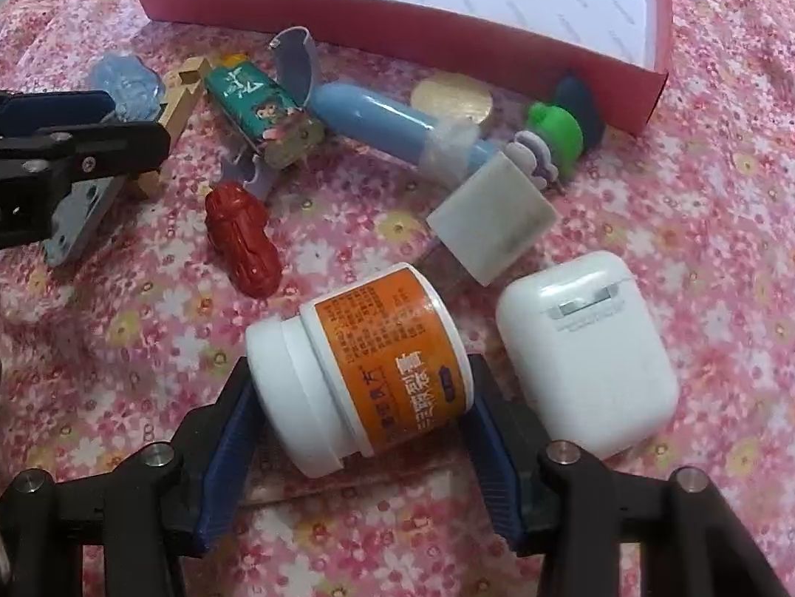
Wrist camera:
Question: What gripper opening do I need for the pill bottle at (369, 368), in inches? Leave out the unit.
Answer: 1.7

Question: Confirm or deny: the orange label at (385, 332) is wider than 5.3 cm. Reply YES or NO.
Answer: NO

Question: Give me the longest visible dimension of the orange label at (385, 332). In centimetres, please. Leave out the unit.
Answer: 3.4

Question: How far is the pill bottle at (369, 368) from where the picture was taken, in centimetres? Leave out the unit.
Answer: 8.8

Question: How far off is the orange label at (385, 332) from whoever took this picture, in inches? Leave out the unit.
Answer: 3.6

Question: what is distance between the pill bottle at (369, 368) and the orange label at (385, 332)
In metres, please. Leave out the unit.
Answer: 0.008

